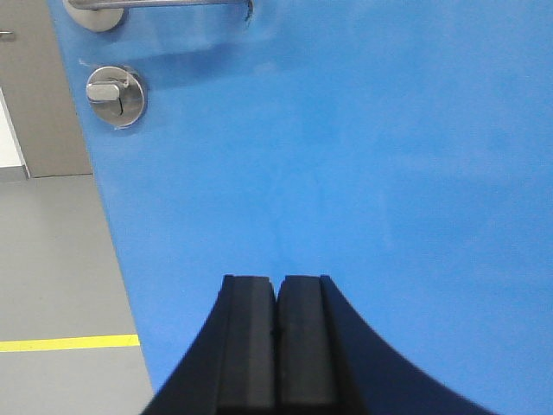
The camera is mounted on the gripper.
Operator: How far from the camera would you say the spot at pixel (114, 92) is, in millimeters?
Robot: Approximately 344 mm.
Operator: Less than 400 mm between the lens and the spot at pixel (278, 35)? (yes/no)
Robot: Yes.
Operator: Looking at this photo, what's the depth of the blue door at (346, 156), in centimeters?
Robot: 37.9 cm from the camera.
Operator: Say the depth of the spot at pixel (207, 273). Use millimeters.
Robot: About 443 mm.
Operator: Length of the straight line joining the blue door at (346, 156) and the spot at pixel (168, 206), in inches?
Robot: Just about 6.9 in.
